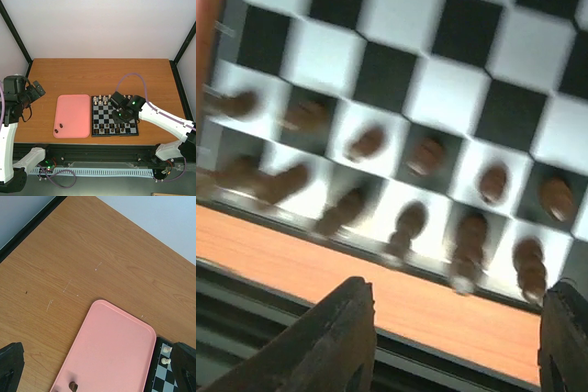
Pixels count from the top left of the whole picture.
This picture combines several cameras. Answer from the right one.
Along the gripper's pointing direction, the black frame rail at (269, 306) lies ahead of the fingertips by 11.7 centimeters.
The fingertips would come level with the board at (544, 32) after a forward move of 13.1 centimeters.
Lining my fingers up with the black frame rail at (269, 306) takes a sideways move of 11.5 centimeters to the left.
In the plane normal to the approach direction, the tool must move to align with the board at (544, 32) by 3.7 centimeters to the right and 3.6 centimeters up.
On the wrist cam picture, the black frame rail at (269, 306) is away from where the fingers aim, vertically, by 12.2 centimeters down.
